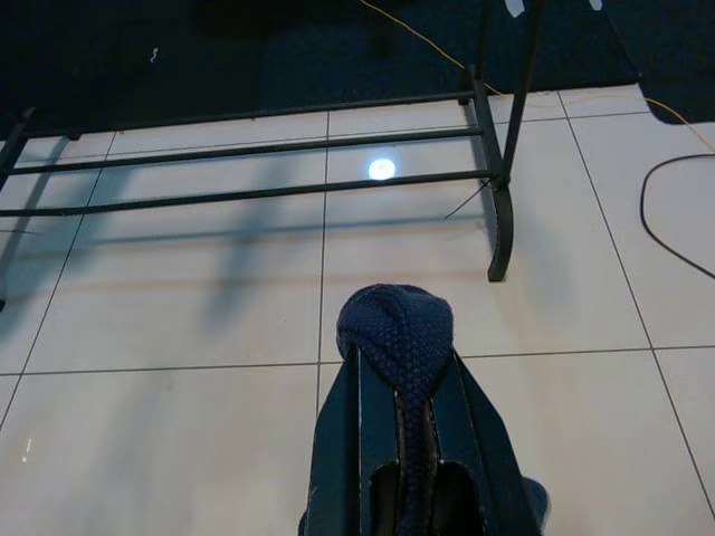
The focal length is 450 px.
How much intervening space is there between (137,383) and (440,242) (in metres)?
0.629

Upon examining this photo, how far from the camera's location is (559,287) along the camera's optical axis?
32.83 inches

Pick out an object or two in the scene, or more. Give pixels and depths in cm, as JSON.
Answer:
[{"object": "bunched dark navy knitted garment", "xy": [397, 324], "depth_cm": 8.6}]

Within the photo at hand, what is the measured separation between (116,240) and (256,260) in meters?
0.330

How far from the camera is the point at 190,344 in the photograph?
0.841 meters

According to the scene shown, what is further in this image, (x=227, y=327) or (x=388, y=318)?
(x=227, y=327)

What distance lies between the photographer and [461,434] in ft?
0.242

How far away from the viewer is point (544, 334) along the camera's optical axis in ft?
2.596

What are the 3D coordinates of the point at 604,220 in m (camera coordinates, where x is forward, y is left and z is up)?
(0.899, -0.491, 0.085)

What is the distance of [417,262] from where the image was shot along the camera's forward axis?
88.3cm

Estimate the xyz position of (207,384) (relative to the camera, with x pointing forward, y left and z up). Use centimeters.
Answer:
(80.1, 27.3, -21.8)

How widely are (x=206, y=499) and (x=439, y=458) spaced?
768 millimetres

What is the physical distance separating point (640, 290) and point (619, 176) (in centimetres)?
26.9

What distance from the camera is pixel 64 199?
3.475 feet

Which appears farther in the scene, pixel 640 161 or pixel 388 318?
pixel 640 161

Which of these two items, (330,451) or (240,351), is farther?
(240,351)

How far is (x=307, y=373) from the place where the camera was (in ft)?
2.608

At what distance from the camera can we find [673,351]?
75.9 cm
